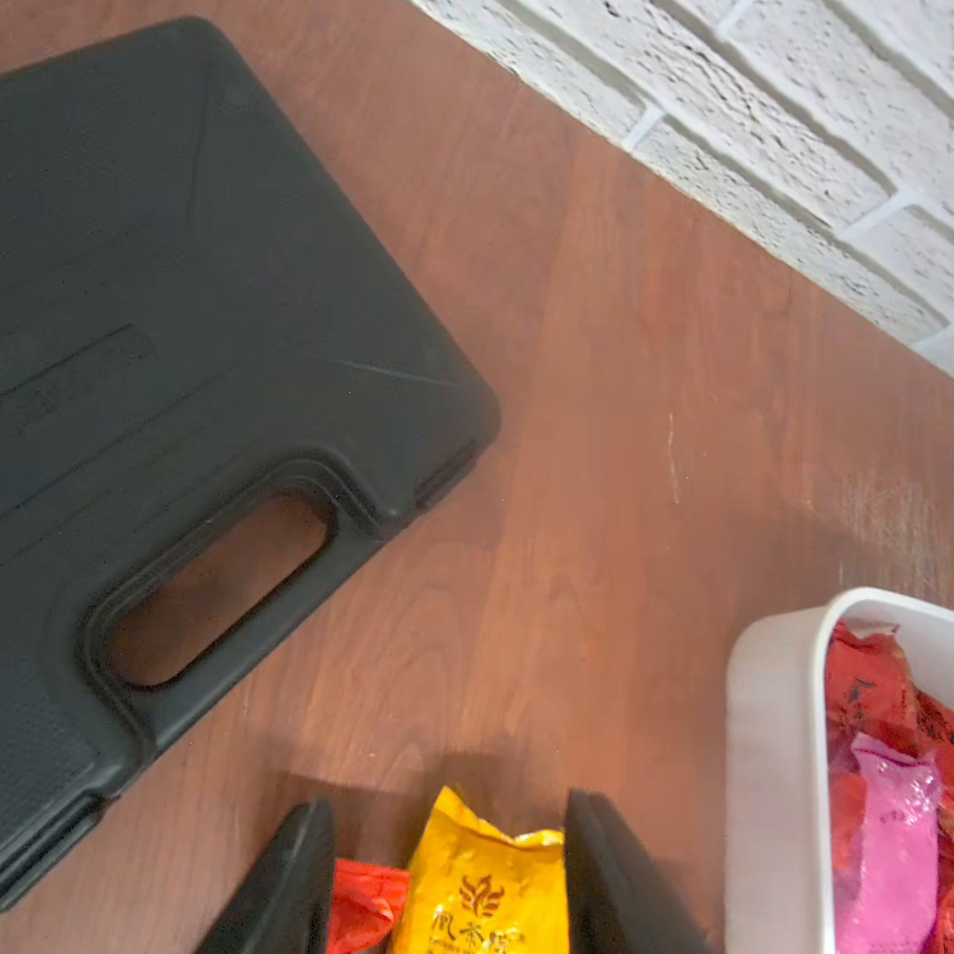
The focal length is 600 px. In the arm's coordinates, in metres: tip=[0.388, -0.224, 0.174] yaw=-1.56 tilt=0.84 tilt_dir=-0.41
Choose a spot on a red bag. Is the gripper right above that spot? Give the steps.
Red bag: pixel (370, 891)
Going straight down, the gripper lands at: (287, 727)
Offset right in the picture ≈ 0.027 m
Offset up in the picture ≈ -0.049 m
Picture right, in the arm's axes = (cos(yaw), sin(yaw)) = (cos(-1.56), sin(-1.56)) = (0.011, -1.000)
Picture up, in the arm's axes = (-sin(yaw), cos(yaw)) = (1.000, 0.011)
Move = offset right · picture right + offset up · picture up = 0.027 · (0.011, -1.000) + (-0.049) · (1.000, 0.011) = (-0.049, -0.028) m
New position = tip + move = (0.388, -0.224) + (-0.049, -0.028) = (0.339, -0.252) m
Distance to move = √((-0.049)² + (-0.028)²) = 0.056 m
Lined up (within 0.02 m)? 0.056 ≥ 0.02, so no
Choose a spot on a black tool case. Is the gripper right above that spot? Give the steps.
Black tool case: pixel (34, 319)
Going straight down, the gripper lands at: (287, 727)
Offset right in the picture ≈ -0.092 m
Offset up in the picture ≈ 0.115 m
Picture right, in the arm's axes = (cos(yaw), sin(yaw)) = (cos(-1.56), sin(-1.56)) = (0.011, -1.000)
Picture up, in the arm's axes = (-sin(yaw), cos(yaw)) = (1.000, 0.011)
Move = offset right · picture right + offset up · picture up = -0.092 · (0.011, -1.000) + 0.115 · (1.000, 0.011) = (0.114, 0.093) m
New position = tip + move = (0.388, -0.224) + (0.114, 0.093) = (0.502, -0.131) m
Distance to move = √(0.114² + 0.093²) = 0.147 m
Lined up (within 0.02 m)? 0.147 ≥ 0.02, so no
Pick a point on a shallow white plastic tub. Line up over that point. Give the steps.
Shallow white plastic tub: pixel (778, 740)
Going straight down, the gripper lands at: (287, 727)
Offset right in the picture ≈ 0.215 m
Offset up in the picture ≈ -0.011 m
Picture right, in the arm's axes = (cos(yaw), sin(yaw)) = (cos(-1.56), sin(-1.56)) = (0.011, -1.000)
Picture up, in the arm's axes = (-sin(yaw), cos(yaw)) = (1.000, 0.011)
Move = offset right · picture right + offset up · picture up = 0.215 · (0.011, -1.000) + (-0.011) · (1.000, 0.011) = (-0.009, -0.215) m
New position = tip + move = (0.388, -0.224) + (-0.009, -0.215) = (0.379, -0.439) m
Distance to move = √((-0.009)² + (-0.215)²) = 0.215 m
Lined up to begin with (within 0.02 m)? 0.215 ≥ 0.02, so no
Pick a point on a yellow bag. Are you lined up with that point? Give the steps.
Yellow bag: pixel (482, 927)
Going straight down, the gripper lands at: (287, 727)
Offset right in the picture ≈ 0.066 m
Offset up in the picture ≈ -0.063 m
Picture right, in the arm's axes = (cos(yaw), sin(yaw)) = (cos(-1.56), sin(-1.56)) = (0.011, -1.000)
Picture up, in the arm's axes = (-sin(yaw), cos(yaw)) = (1.000, 0.011)
Move = offset right · picture right + offset up · picture up = 0.066 · (0.011, -1.000) + (-0.063) · (1.000, 0.011) = (-0.062, -0.067) m
New position = tip + move = (0.388, -0.224) + (-0.062, -0.067) = (0.326, -0.291) m
Distance to move = √((-0.062)² + (-0.067)²) = 0.091 m
Lined up (within 0.02 m)? 0.091 ≥ 0.02, so no
